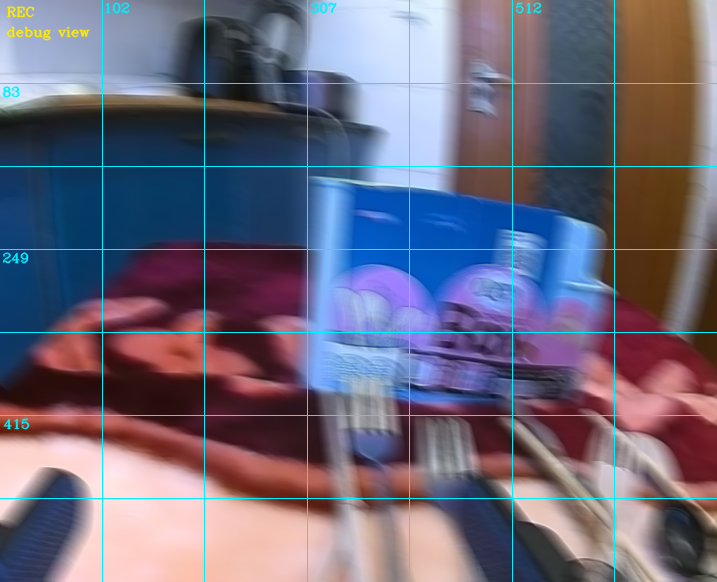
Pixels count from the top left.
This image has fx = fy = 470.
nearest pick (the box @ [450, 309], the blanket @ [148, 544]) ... the blanket
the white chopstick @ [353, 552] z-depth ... 14.8 cm
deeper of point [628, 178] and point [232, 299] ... point [628, 178]
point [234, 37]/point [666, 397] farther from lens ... point [234, 37]
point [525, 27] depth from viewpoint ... 129.6 cm
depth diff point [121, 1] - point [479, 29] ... -30.4 cm
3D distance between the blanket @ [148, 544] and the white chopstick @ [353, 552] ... 7.7 cm
